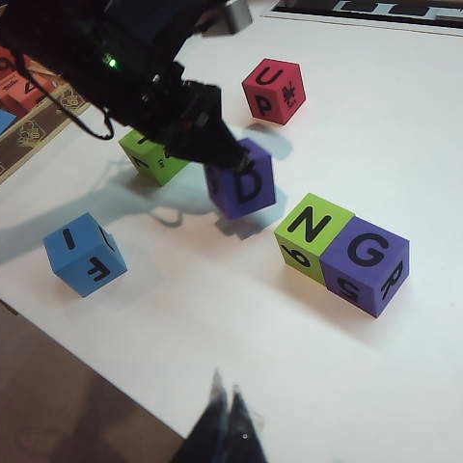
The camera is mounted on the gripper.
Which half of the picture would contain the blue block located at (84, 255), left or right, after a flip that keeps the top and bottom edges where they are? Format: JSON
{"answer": "right"}
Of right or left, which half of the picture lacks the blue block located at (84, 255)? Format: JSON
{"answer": "right"}
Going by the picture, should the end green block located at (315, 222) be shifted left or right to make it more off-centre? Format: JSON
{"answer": "right"}
